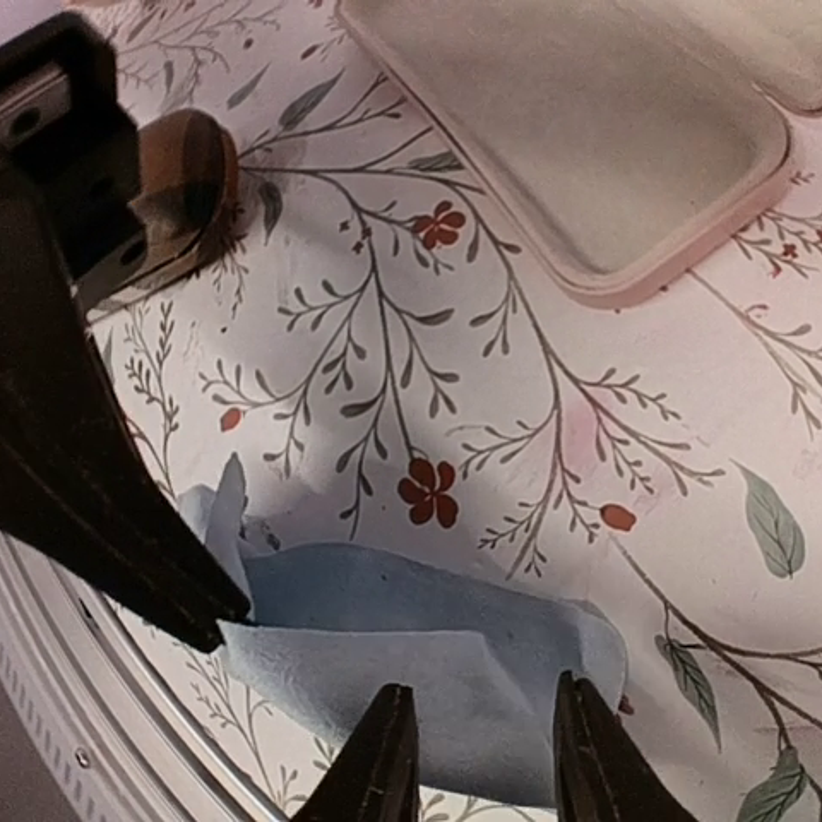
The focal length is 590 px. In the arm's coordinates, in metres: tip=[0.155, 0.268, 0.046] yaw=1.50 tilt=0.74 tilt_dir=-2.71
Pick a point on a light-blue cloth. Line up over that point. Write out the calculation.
Light-blue cloth: at (350, 617)
Spot straight below the gripper: (540, 665)
Error right in the picture ≈ -0.045 m
Error up in the picture ≈ 0.009 m
Picture right, in the arm's axes = (cos(yaw), sin(yaw)) = (cos(1.50), sin(1.50)) = (0.071, 0.997)
Picture up, in the arm's axes = (-sin(yaw), cos(yaw)) = (-0.997, 0.071)
Move = error right × picture right + error up × picture up = -0.045 × (0.071, 0.997) + 0.009 × (-0.997, 0.071) = (-0.012, -0.044) m
Target = tip + move = (0.155, 0.268) + (-0.012, -0.044) = (0.143, 0.224) m
Distance to move = √((-0.012)² + (-0.044)²) = 0.046 m
Lined up already (within 0.02 m)? 0.046 ≥ 0.02, so no
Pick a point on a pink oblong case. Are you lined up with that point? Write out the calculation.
Pink oblong case: at (620, 124)
Spot straight below the gripper: (540, 665)
Error right in the picture ≈ 0.027 m
Error up in the picture ≈ 0.132 m
Picture right, in the arm's axes = (cos(yaw), sin(yaw)) = (cos(1.50), sin(1.50)) = (0.071, 0.997)
Picture up, in the arm's axes = (-sin(yaw), cos(yaw)) = (-0.997, 0.071)
Move = error right × picture right + error up × picture up = 0.027 × (0.071, 0.997) + 0.132 × (-0.997, 0.071) = (-0.130, 0.036) m
Target = tip + move = (0.155, 0.268) + (-0.130, 0.036) = (0.025, 0.304) m
Distance to move = √((-0.130)² + 0.036²) = 0.135 m
Lined up (within 0.02 m)? 0.135 ≥ 0.02, so no
